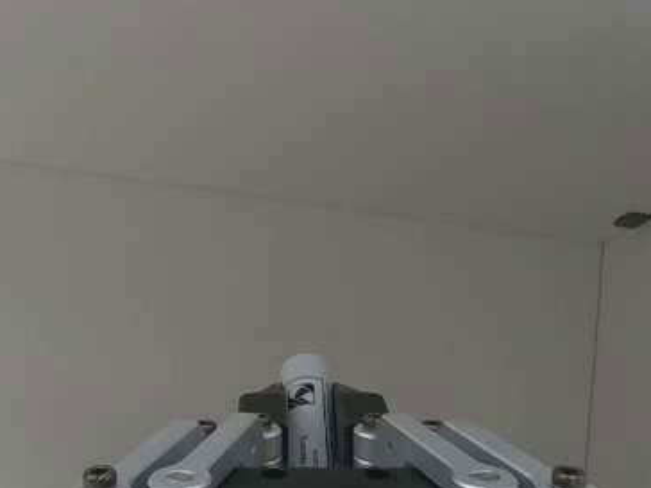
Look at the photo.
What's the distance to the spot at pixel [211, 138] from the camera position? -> 30.4cm
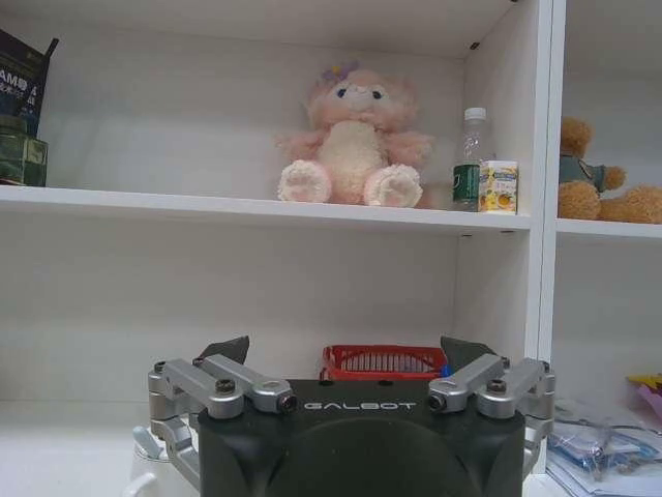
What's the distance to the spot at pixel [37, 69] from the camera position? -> 61.1cm
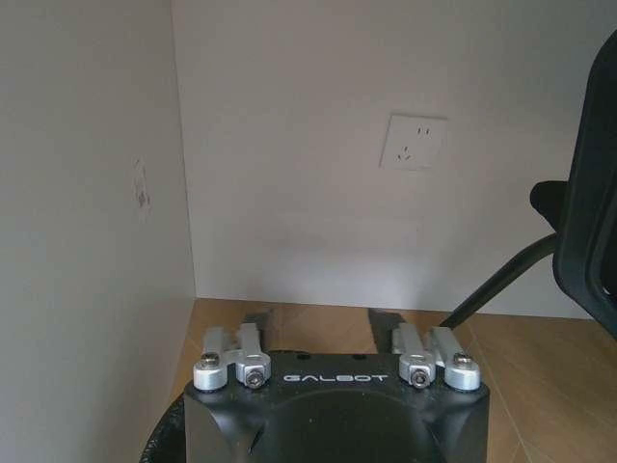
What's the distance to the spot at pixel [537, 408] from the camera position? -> 63.5cm
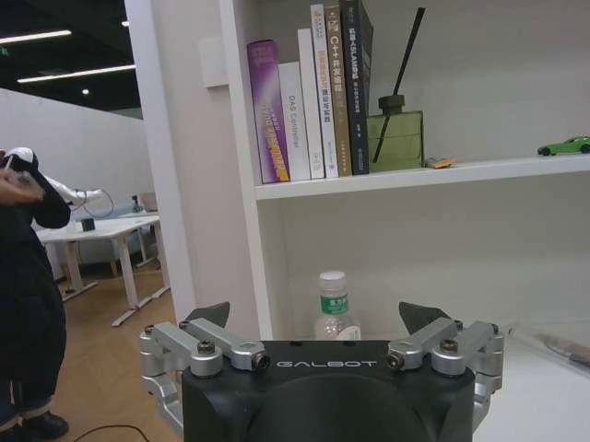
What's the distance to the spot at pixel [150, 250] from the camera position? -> 476.2cm
